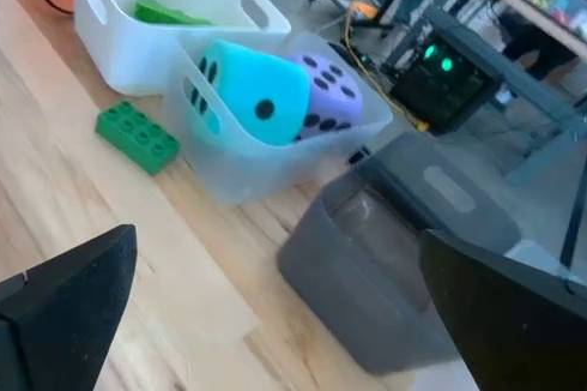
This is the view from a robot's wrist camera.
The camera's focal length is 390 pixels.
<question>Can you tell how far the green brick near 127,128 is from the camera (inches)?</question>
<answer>~12.2 in.</answer>
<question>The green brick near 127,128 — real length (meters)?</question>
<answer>~0.066 m.</answer>
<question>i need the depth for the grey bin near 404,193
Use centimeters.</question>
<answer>~40.8 cm.</answer>
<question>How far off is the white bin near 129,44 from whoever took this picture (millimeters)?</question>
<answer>~320 mm.</answer>
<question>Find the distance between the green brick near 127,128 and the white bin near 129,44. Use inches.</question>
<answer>~2.8 in.</answer>
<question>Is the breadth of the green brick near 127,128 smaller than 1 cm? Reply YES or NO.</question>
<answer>NO.</answer>
